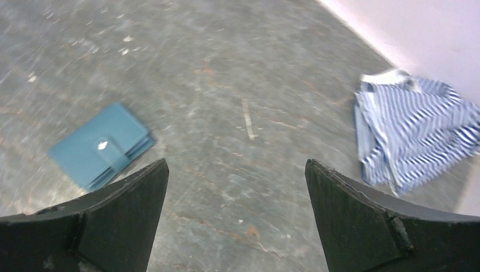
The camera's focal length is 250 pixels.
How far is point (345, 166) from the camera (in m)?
0.401
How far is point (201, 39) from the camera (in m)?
0.419
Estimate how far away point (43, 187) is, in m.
0.303
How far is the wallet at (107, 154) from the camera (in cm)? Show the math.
True size ≈ 7.8 cm
Edge pixels: (83, 125), (121, 170)
Size in the image = √((121 − 83)² + (170 − 125)²) = 59 px
Distance from the camera = focal length × true size ÷ size in the image = 250 × 7.8 ÷ 59 = 33.1 cm
